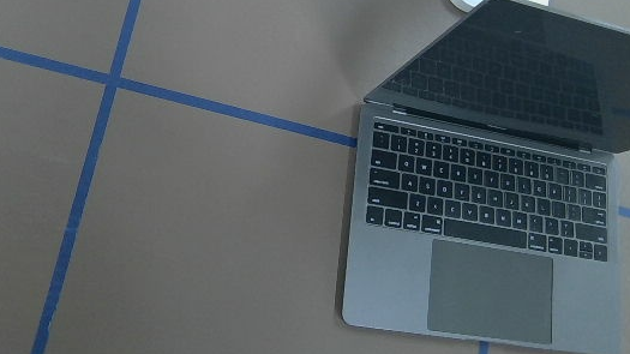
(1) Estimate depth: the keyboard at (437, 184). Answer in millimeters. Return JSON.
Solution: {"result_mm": 558}
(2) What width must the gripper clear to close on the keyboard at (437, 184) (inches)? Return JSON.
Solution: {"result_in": 4.1}
